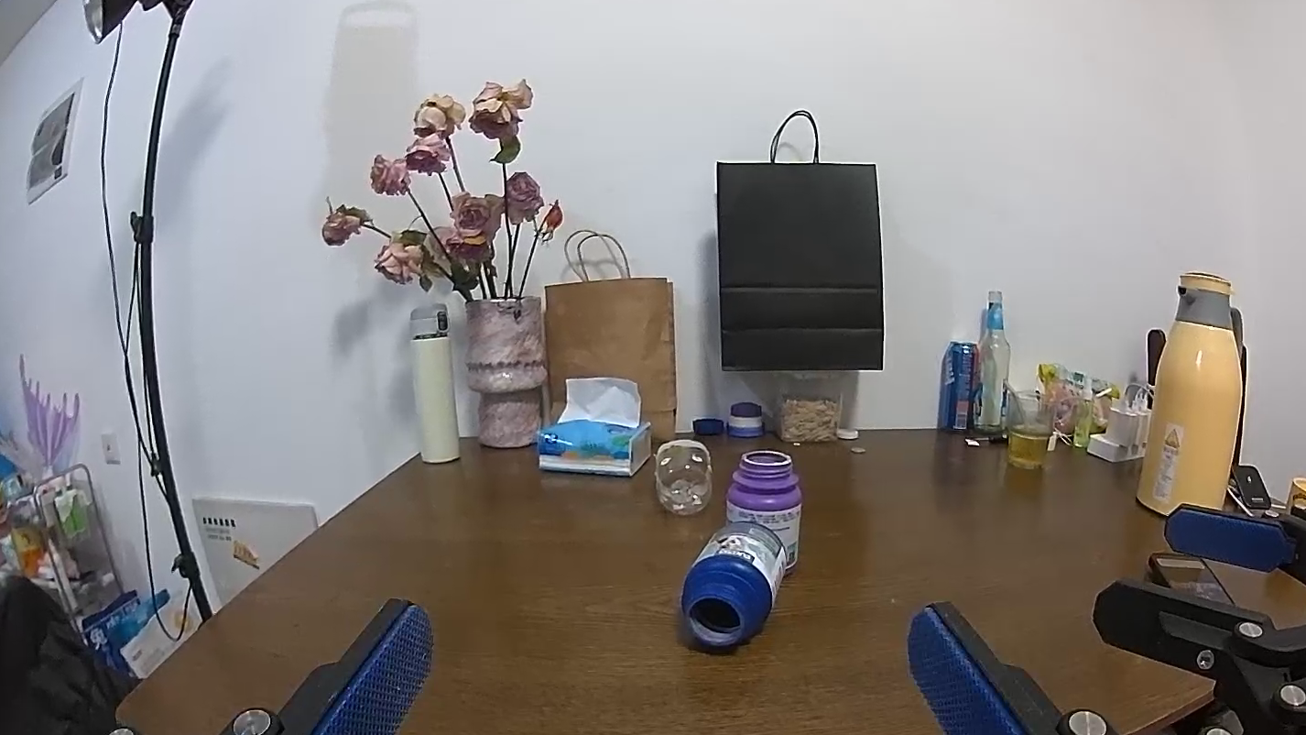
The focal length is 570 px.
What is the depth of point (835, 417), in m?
0.888
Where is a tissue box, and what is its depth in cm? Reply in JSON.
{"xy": [572, 446], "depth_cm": 73.5}
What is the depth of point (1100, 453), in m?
0.764
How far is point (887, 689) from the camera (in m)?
0.310
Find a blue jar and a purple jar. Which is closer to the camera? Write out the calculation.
Blue jar: at (730, 586), depth ≈ 35.1 cm
Purple jar: at (766, 496), depth ≈ 44.3 cm
Comparison: 35.1 < 44.3
Closer to the camera: blue jar
